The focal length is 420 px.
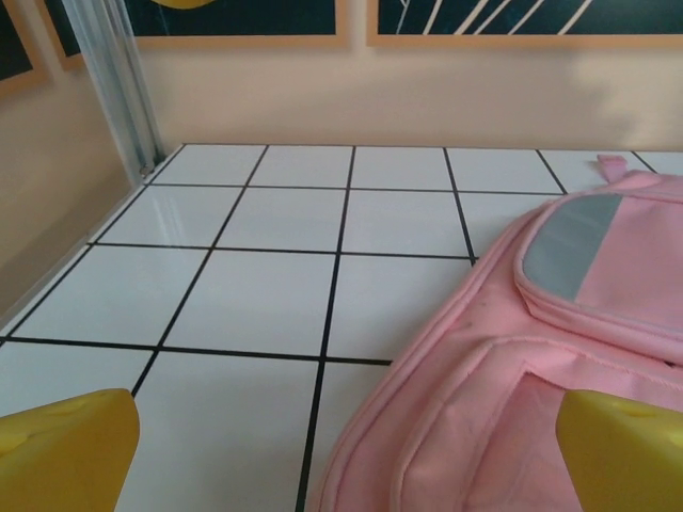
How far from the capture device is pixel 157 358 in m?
0.245

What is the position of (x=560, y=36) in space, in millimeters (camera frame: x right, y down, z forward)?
(213, -213, 401)

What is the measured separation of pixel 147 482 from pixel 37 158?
31.1 centimetres

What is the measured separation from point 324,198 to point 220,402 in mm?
216

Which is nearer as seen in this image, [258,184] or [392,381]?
[392,381]

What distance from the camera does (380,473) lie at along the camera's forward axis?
14.0cm

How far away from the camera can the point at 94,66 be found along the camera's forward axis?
423 mm

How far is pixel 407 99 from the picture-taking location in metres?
0.450

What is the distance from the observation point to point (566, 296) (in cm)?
19.4

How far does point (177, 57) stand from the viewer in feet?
1.472

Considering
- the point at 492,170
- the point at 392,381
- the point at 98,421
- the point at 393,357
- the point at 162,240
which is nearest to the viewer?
the point at 98,421

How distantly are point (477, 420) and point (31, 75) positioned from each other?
0.435 m

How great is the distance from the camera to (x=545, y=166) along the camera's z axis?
0.426m

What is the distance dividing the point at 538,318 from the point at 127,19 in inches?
18.65

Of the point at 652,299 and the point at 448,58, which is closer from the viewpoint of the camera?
the point at 652,299

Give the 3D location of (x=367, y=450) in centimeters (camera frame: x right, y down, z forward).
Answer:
(1.0, 6.9, 15.0)

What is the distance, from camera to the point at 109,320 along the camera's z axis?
27.0 centimetres

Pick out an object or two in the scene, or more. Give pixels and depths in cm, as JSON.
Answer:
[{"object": "backpack", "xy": [481, 372], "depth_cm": 16.2}, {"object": "grey reflective panel", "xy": [570, 245], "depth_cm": 22.5}]
